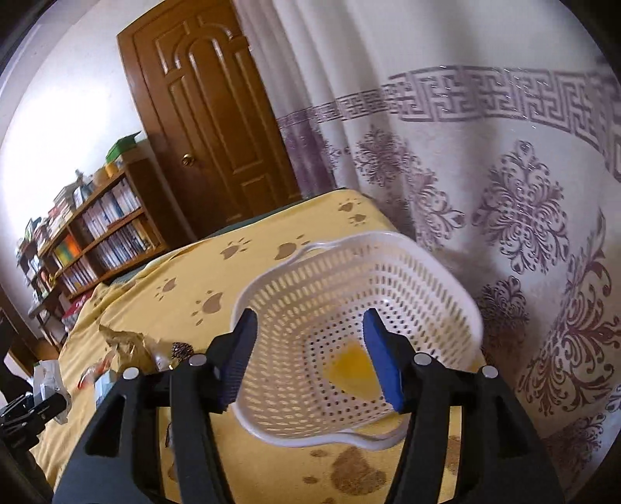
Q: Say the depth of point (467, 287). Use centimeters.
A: The camera is 25.5 centimeters from point (467, 287).
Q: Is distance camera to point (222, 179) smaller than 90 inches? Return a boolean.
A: true
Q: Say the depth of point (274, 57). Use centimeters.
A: Close to 68.9 centimeters.
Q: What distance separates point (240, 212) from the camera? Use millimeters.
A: That's 1413 millimeters.
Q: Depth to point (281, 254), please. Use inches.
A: The depth is 15.0 inches.
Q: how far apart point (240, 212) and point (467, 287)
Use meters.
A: My estimate is 1.348 meters.
